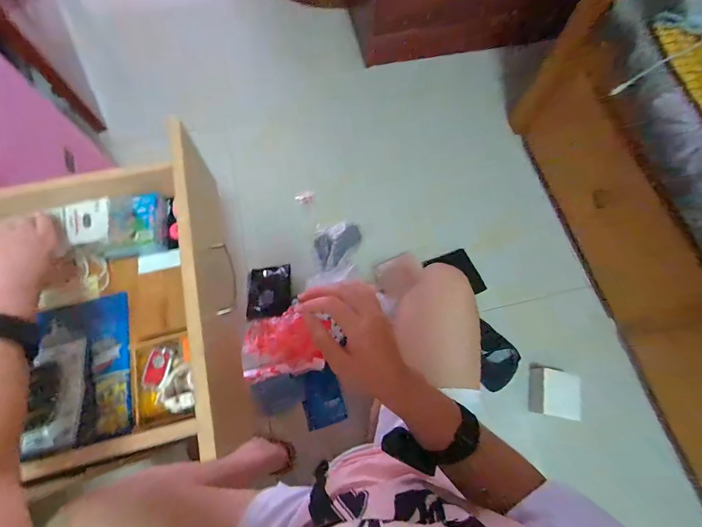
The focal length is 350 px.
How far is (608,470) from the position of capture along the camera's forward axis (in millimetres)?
720

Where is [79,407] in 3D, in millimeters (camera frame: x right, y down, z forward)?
(-340, 180, 434)

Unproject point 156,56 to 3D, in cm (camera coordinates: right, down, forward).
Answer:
(-90.9, -96.7, 162.0)

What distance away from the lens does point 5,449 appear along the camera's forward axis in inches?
9.97

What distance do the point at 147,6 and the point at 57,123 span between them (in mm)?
1079

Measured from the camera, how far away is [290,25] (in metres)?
1.44

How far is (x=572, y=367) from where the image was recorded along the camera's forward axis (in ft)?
2.63

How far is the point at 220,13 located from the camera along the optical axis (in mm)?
1505

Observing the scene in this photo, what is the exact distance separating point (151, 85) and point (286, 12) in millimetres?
762

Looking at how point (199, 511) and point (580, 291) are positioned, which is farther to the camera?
point (580, 291)

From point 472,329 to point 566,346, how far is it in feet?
1.14

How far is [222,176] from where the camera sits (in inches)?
73.03

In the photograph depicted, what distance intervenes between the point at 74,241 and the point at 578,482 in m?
1.06

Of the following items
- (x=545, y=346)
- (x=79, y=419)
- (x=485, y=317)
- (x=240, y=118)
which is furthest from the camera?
(x=240, y=118)

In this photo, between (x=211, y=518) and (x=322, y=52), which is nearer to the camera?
(x=211, y=518)

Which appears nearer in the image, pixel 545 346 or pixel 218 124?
pixel 545 346

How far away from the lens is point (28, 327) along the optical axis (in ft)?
1.05

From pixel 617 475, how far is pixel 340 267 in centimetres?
73.4

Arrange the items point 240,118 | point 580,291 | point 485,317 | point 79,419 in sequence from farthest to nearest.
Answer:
point 240,118 → point 485,317 → point 580,291 → point 79,419

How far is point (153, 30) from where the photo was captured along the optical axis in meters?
1.51

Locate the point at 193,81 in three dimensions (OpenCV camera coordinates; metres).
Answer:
(-0.760, -0.879, 1.675)

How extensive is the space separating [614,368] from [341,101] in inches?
47.81

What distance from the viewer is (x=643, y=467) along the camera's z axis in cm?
68.6
